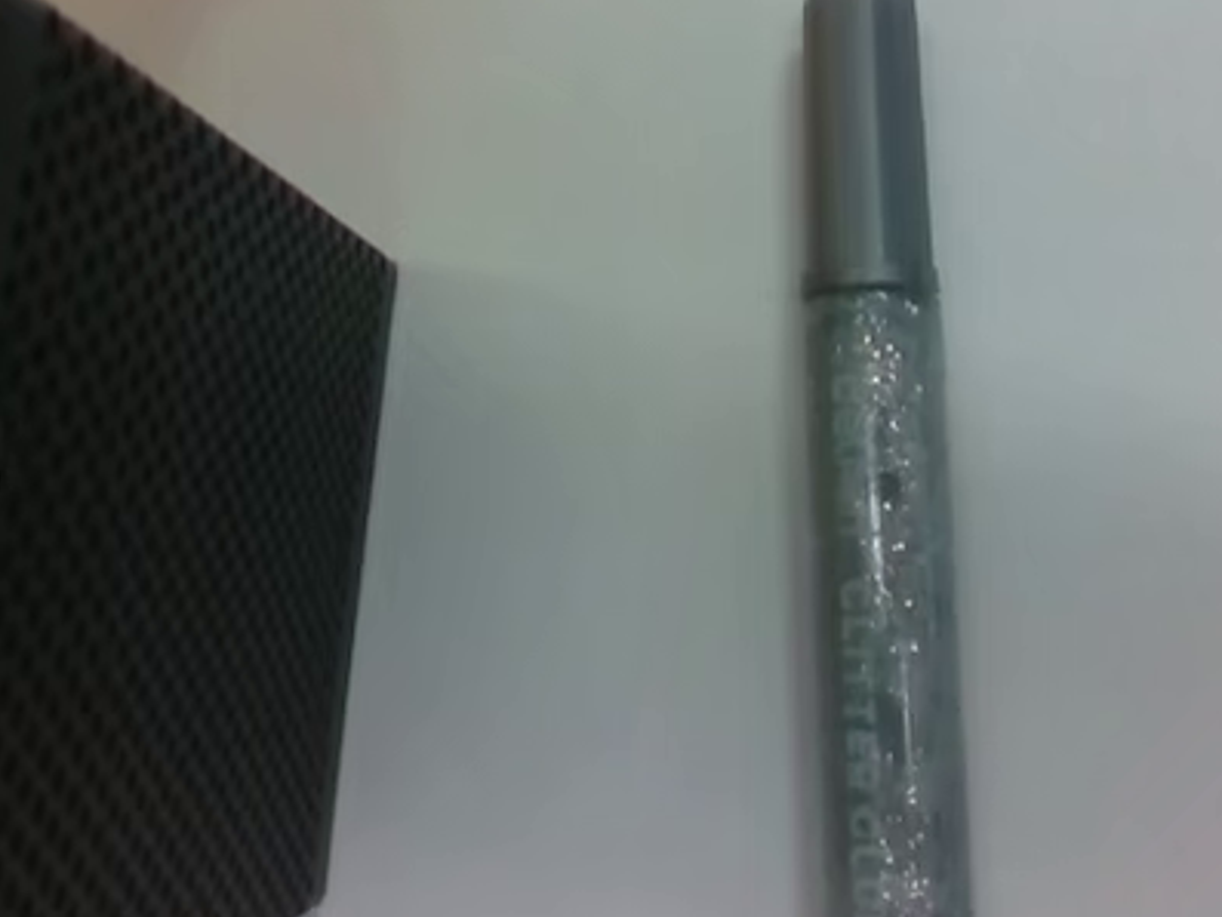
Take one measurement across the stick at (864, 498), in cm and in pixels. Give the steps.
Actual size ≈ 1.3 cm
Endpoints: (816, 501), (946, 494)
Size in the image = √((946 − 816)² + (501 − 494)²) = 130 px
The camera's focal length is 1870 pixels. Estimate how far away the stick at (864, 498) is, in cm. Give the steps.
Distance from the camera = focal length × actual size / size in the image = 1870 × 1.3 / 130 = 18.7 cm
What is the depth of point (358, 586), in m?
0.20
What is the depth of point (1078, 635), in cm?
19.1
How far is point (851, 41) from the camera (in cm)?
19.5
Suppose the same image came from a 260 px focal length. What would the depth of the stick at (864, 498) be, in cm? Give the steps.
Distance from the camera = focal length × actual size / size in the image = 260 × 1.3 / 130 = 2.6 cm
